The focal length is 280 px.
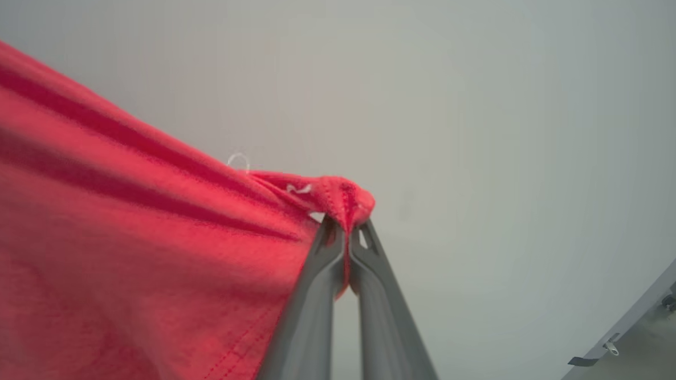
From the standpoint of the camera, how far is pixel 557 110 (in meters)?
0.331

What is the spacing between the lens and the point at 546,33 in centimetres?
30.6

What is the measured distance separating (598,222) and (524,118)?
19.8 cm

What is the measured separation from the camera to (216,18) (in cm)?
33.5

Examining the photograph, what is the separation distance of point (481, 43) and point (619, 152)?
0.230 m

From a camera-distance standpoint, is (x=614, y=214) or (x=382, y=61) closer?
(x=382, y=61)

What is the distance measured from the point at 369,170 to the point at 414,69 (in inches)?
5.34

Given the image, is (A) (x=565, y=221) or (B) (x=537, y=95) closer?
(B) (x=537, y=95)

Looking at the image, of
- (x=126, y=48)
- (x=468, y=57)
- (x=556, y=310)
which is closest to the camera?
(x=468, y=57)

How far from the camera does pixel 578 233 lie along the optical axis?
1.294ft

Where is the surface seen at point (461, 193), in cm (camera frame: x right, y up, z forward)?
(17.0, -0.6, 38.6)

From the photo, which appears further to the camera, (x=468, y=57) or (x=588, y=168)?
(x=588, y=168)

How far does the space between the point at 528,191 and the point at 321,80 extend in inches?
12.25

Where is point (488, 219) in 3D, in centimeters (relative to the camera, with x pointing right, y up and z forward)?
(21.5, -4.3, 40.1)

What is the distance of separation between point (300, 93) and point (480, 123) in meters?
0.228

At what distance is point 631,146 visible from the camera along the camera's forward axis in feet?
1.116

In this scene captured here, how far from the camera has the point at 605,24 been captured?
0.297m

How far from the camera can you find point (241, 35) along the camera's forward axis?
33.7 cm

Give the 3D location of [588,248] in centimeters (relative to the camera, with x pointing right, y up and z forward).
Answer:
(37.1, -8.6, 40.5)

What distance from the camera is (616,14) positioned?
292 millimetres

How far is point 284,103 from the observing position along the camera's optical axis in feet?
1.191

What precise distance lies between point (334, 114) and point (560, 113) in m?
0.275

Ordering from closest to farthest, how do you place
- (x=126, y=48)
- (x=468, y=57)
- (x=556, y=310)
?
(x=468, y=57)
(x=126, y=48)
(x=556, y=310)
